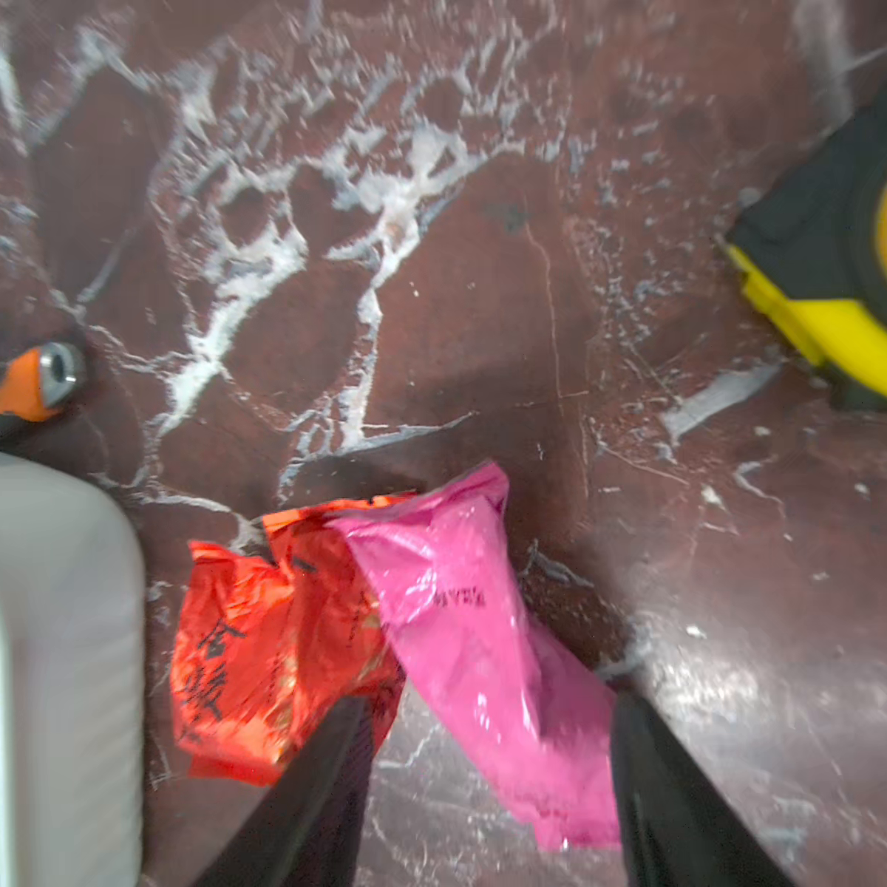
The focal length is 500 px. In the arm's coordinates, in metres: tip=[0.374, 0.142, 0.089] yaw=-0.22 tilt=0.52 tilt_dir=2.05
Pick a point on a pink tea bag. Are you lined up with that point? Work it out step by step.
Pink tea bag: at (466, 636)
Going straight down, the gripper lands at: (528, 653)
Offset right in the image ≈ -0.019 m
Offset up in the image ≈ -0.002 m
Image right, in the arm's axes = (cos(yaw), sin(yaw)) = (cos(-0.22), sin(-0.22)) = (0.976, -0.218)
Image up, in the arm's axes = (-sin(yaw), cos(yaw)) = (0.218, 0.976)
Move = offset right × image right + offset up × image up = -0.019 × (0.976, -0.218) + (-0.002) × (0.218, 0.976) = (-0.019, 0.002) m
Goal = tip + move = (0.374, 0.142) + (-0.019, 0.002) = (0.355, 0.144) m
Distance to move = √((-0.019)² + 0.002²) = 0.019 m
Lined up (within 0.02 m)? 0.019 < 0.02, so yes
